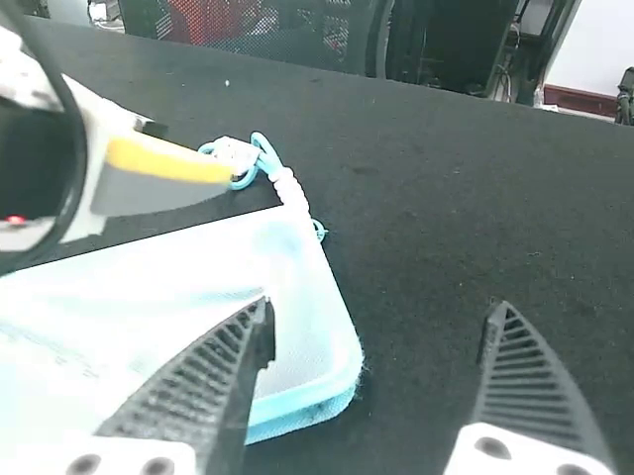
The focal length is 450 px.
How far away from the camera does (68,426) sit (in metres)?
0.23

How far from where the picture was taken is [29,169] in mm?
126

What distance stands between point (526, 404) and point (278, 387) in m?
0.17

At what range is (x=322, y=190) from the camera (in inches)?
12.89

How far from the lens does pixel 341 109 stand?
38.4cm

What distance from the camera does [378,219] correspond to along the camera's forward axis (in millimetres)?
308

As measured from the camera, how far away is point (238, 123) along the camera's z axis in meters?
0.38

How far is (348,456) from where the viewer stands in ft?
0.72

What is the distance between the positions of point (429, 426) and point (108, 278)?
0.20m

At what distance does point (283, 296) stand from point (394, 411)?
3.46 inches

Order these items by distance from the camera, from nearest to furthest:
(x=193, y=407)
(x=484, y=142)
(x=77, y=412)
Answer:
(x=193, y=407) < (x=77, y=412) < (x=484, y=142)

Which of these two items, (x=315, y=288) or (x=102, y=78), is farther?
(x=102, y=78)

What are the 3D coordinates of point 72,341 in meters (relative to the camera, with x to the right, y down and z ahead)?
(-0.134, 0.061, 0.255)

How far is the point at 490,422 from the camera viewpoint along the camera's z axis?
85 millimetres

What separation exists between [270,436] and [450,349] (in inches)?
4.23

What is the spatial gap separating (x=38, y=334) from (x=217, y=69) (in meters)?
0.28

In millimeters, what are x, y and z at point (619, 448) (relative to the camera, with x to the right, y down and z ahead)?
(152, 106, 218)

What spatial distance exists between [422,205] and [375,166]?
1.92 inches

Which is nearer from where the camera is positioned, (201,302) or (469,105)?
(201,302)

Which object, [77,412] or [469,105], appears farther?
[469,105]

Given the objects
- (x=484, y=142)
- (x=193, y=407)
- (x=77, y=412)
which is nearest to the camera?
(x=193, y=407)

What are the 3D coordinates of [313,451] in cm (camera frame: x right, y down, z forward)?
(0.2, 10.7, 22.0)

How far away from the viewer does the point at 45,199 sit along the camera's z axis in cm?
13.2
